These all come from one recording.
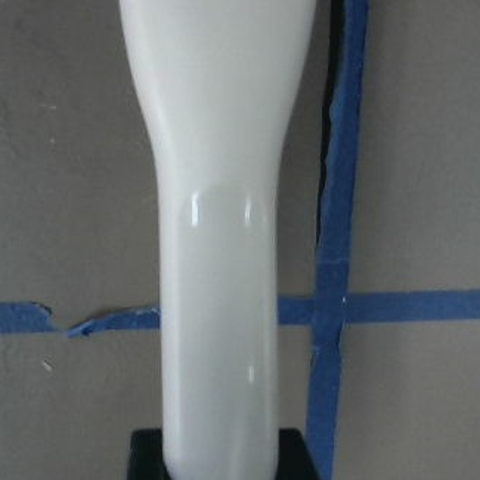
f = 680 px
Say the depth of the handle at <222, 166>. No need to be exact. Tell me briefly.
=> Looks like 0.13m.
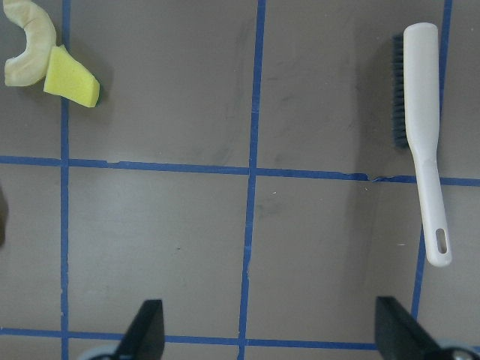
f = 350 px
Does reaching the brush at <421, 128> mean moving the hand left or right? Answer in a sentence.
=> I'd say right.
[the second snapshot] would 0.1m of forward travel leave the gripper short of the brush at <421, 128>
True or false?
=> True
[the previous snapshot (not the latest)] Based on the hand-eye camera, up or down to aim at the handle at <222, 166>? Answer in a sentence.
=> It's up.
